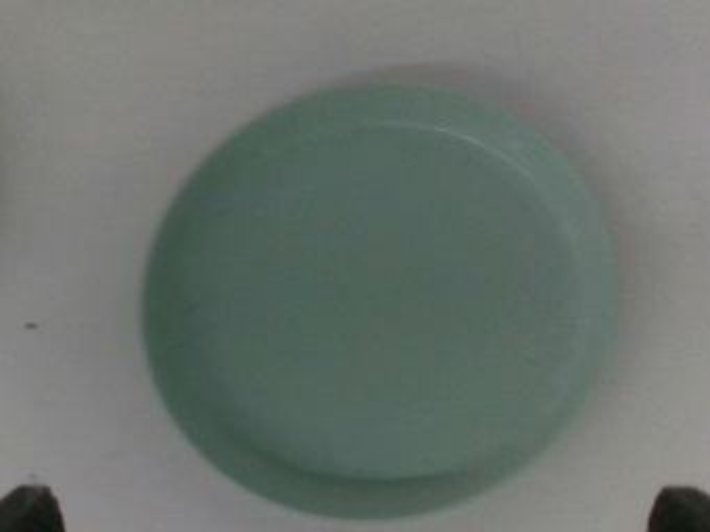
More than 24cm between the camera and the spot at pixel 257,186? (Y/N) Y
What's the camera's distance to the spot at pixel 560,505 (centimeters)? 37cm
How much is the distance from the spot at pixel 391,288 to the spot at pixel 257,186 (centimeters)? 8cm
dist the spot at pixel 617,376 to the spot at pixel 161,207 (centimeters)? 21cm
